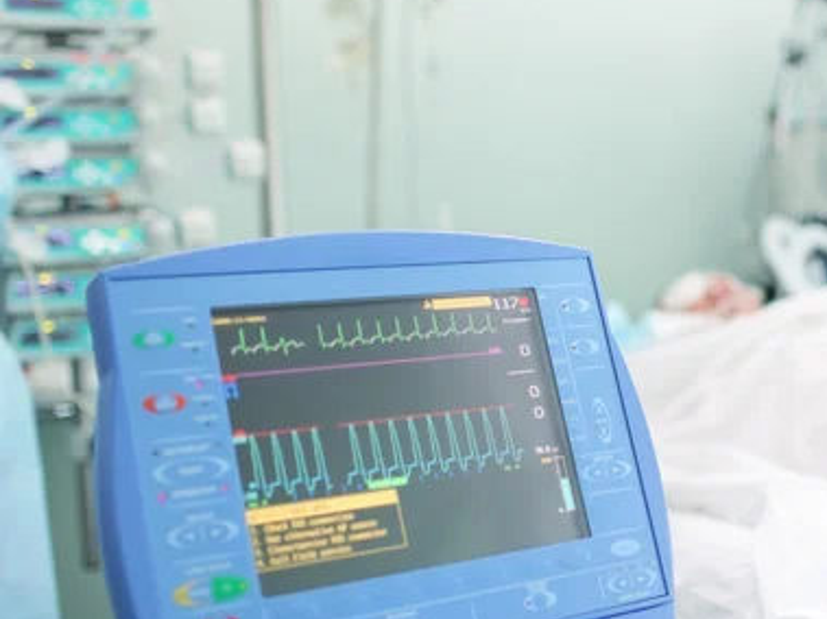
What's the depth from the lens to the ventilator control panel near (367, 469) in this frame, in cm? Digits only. 141
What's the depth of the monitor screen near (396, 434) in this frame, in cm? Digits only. 142
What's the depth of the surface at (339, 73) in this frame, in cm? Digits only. 335
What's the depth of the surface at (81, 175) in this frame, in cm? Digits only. 258
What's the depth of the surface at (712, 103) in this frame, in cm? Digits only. 376
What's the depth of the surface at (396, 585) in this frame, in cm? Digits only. 139
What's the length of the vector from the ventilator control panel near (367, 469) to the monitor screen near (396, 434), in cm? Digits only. 3
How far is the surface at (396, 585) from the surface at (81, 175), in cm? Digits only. 136
